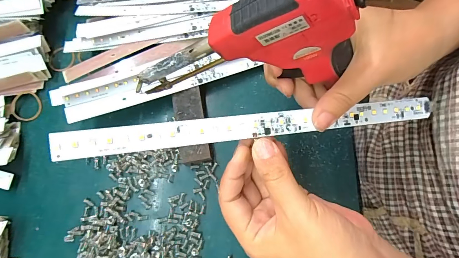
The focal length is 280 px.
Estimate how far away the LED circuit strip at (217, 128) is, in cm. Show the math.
Edge pixels: (48, 148), (431, 104)
Physical size ≈ 28.5 cm
Size in pixels = √((431 − 48)² + (148 − 104)²) = 386 px
Depth = focal length × physical size / size in pixels = 280 × 28.5 / 386 = 20.7 cm
